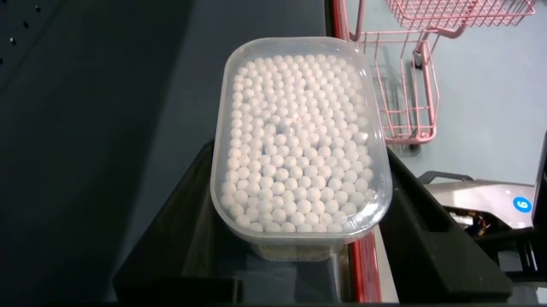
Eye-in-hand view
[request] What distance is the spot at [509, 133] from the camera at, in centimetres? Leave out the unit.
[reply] 123
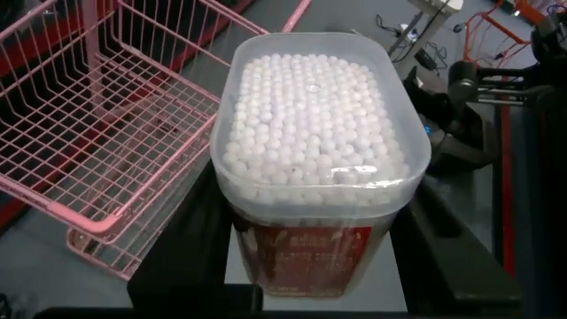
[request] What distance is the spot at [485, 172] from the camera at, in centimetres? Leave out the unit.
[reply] 173
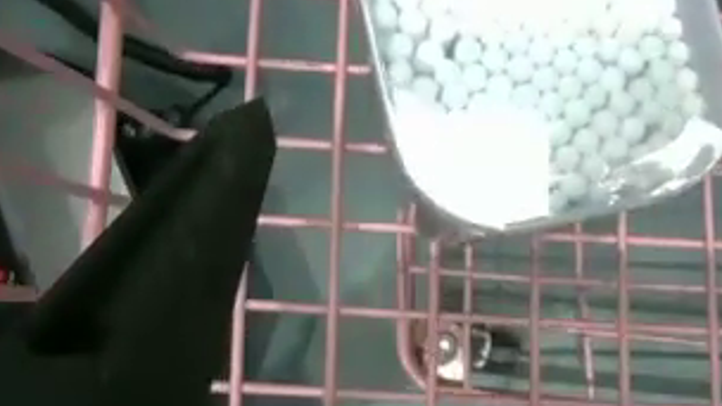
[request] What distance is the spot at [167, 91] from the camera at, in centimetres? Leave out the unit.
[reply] 81
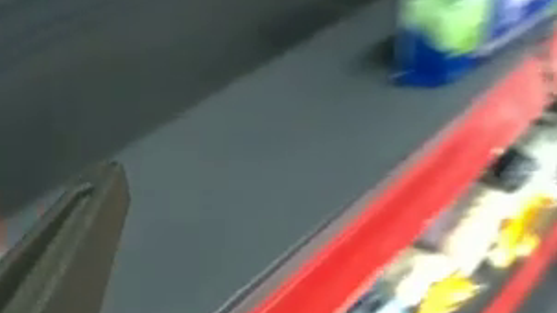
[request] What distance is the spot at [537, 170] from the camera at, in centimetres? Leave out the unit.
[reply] 83
